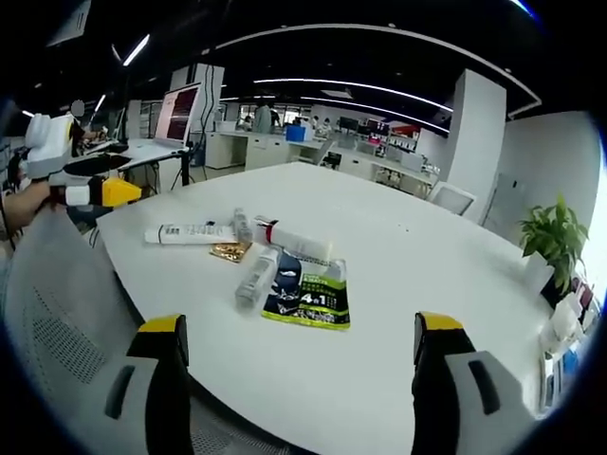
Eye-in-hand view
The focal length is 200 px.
Prompt: Along the camera's viewing axis, how much farther is the point at column 207, row 152 than the point at column 290, row 182?
Response: 256.6 cm.

Prompt: Measure how much further back the long white tube at column 189, row 232 is relative to the small grey tube at column 257, row 277.
Response: 7.1 cm.

Prompt: Can you tell how far the point at column 453, row 168 is from the camera?
Response: 184.7 cm.

Prompt: Say the depth of the point at column 215, row 69.
Response: 321.0 cm.

